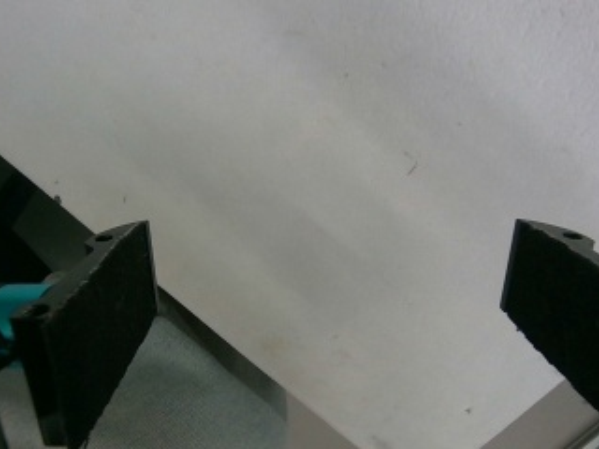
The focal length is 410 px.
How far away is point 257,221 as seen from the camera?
0.504 ft

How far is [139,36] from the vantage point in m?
0.143

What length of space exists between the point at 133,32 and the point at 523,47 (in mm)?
137

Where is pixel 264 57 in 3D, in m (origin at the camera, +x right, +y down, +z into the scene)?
(-0.012, -0.060, 0.144)

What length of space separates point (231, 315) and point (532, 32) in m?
0.150

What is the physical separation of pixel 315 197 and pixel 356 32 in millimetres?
60

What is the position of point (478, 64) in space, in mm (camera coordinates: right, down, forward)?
(63, -56, 145)

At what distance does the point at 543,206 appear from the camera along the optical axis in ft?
0.501

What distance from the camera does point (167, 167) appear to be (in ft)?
0.493

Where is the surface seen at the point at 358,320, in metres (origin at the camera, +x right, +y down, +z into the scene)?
(0.023, 0.038, 0.160)

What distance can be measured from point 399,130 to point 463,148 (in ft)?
0.079

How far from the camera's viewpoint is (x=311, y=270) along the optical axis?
0.157 meters

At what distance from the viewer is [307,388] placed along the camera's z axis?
16.4 centimetres

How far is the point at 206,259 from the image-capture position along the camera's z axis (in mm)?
156

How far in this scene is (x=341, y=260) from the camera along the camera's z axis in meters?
0.156

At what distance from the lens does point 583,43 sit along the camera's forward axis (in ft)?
0.472

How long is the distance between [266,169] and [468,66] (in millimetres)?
80

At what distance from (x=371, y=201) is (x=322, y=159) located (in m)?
0.024
